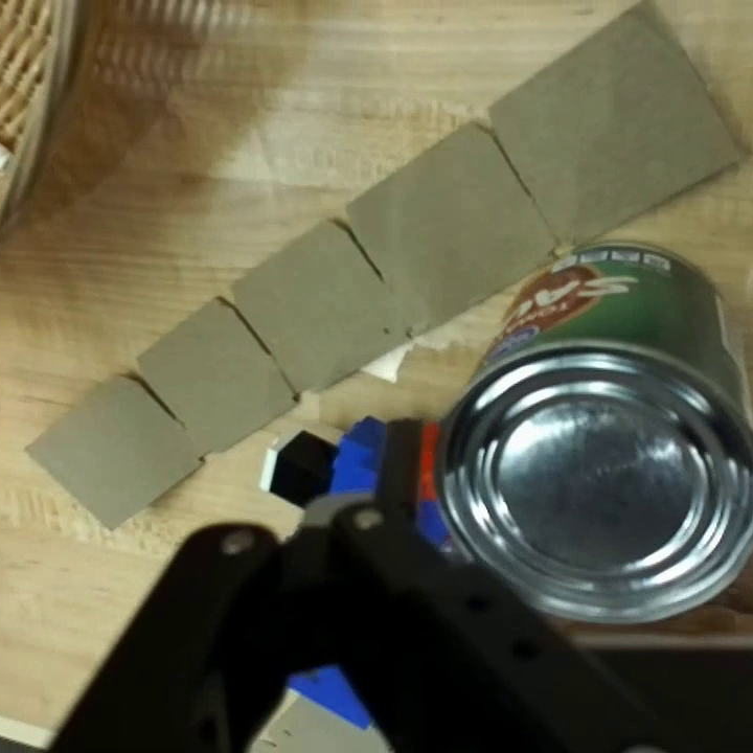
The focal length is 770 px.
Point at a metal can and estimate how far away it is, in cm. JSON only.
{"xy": [603, 484], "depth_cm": 15.4}
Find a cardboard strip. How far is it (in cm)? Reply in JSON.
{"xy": [613, 134], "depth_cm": 19.2}
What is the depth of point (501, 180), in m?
0.206
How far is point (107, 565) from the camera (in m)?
0.325
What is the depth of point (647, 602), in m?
0.161
